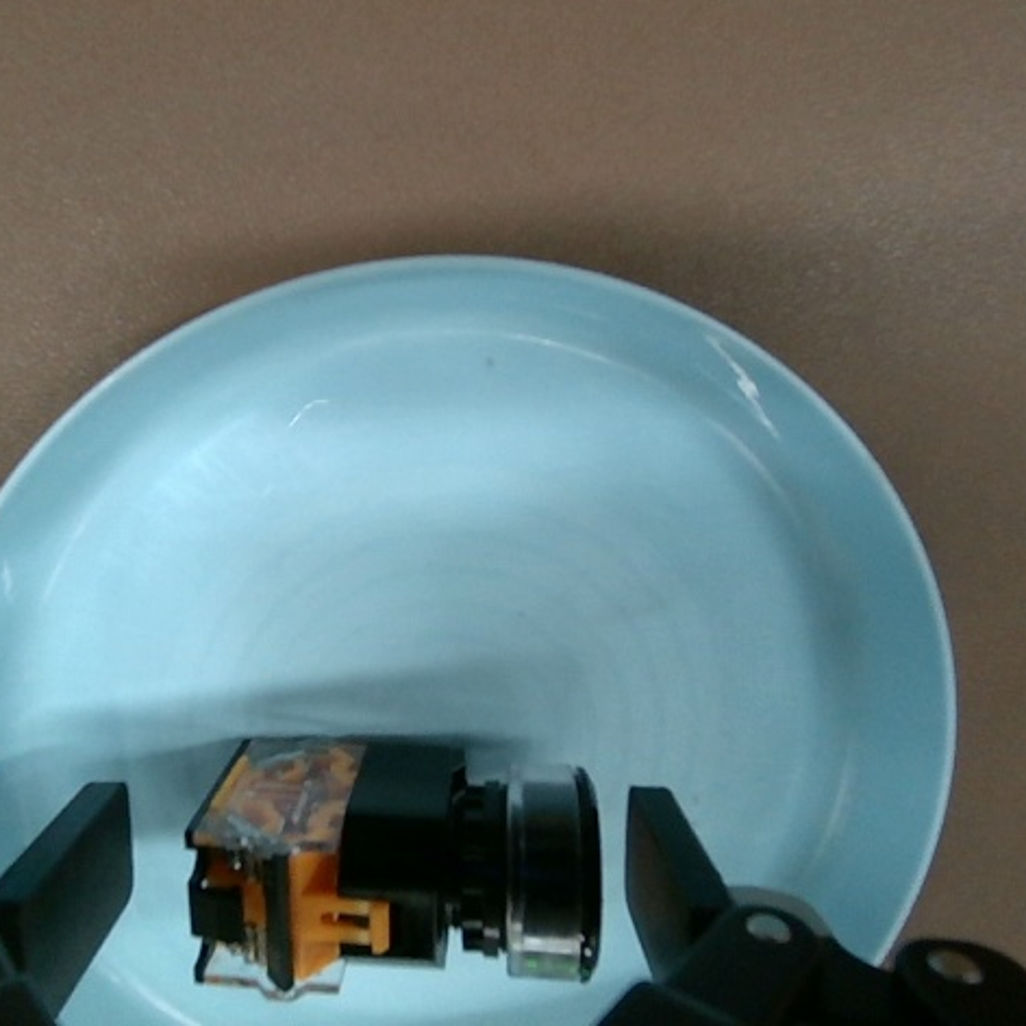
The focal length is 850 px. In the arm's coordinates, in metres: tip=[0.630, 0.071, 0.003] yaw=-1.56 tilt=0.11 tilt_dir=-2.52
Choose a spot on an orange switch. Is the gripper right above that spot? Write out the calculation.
Orange switch: pixel (383, 864)
Where the gripper would land: (378, 832)
Error right in the picture ≈ 0.001 m
Error up in the picture ≈ 0.012 m (measured parallel to the ground, though from here the point appears below the landing spot)
Picture right, in the arm's axes = (cos(yaw), sin(yaw)) = (cos(-1.56), sin(-1.56)) = (0.011, -1.000)
Picture up, in the arm's axes = (-sin(yaw), cos(yaw)) = (1.000, 0.011)
Move = error right · picture right + error up · picture up = 0.001 · (0.011, -1.000) + 0.012 · (1.000, 0.011) = (0.012, -0.001) m
New position = tip + move = (0.630, 0.071) + (0.012, -0.001) = (0.642, 0.070) m
Length of the move = √(0.012² + (-0.001)²) = 0.012 m
Lined up (within 0.02 m)? 0.012 < 0.02, so yes
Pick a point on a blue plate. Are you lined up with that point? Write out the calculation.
Blue plate: pixel (446, 483)
Where the gripper would land: (378, 832)
Error right in the picture ≈ 0.015 m
Error up in the picture ≈ 0.068 m
Picture right, in the arm's axes = (cos(yaw), sin(yaw)) = (cos(-1.56), sin(-1.56)) = (0.011, -1.000)
Picture up, in the arm's axes = (-sin(yaw), cos(yaw)) = (1.000, 0.011)
Move = error right · picture right + error up · picture up = 0.015 · (0.011, -1.000) + 0.068 · (1.000, 0.011) = (0.068, -0.014) m
New position = tip + move = (0.630, 0.071) + (0.068, -0.014) = (0.698, 0.057) m
Length of the move = √(0.068² + (-0.014)²) = 0.069 m
Lined up (within 0.02 m)? 0.069 ≥ 0.02, so no
